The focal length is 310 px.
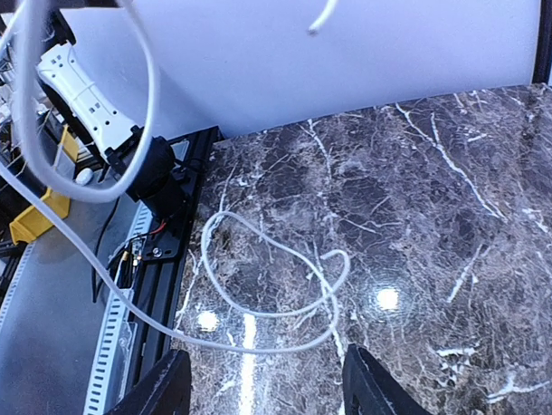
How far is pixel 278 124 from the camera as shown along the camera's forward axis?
611 millimetres

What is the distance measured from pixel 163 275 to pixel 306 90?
0.41 metres

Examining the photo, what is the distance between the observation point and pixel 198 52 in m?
0.50

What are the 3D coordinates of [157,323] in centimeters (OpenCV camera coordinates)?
(-14.7, 14.4, 34.7)

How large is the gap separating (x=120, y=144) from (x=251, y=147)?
239mm

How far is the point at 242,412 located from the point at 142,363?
0.483 feet

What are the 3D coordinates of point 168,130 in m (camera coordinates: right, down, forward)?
(-0.237, -0.172, 0.645)

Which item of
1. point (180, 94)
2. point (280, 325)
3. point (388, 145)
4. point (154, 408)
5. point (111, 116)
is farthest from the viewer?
point (180, 94)

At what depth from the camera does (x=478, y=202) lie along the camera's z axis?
33.7 centimetres

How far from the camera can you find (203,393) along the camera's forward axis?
0.29 metres

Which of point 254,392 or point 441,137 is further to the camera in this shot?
point 441,137

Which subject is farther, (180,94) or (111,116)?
(180,94)

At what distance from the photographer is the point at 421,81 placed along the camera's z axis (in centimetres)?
50.8

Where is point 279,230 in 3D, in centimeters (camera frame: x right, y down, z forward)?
(0.4, 3.0, 40.6)

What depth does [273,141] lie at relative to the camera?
21.05 inches

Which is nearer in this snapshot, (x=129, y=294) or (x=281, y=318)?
(x=281, y=318)

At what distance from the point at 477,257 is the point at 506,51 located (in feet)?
1.48

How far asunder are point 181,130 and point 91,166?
0.29 meters

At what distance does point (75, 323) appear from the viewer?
395mm

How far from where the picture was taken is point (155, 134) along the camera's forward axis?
2.149 feet

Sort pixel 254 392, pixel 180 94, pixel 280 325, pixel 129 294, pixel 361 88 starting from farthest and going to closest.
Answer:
1. pixel 180 94
2. pixel 361 88
3. pixel 129 294
4. pixel 280 325
5. pixel 254 392

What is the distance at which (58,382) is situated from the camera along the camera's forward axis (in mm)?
330

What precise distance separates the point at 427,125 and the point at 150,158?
0.42m
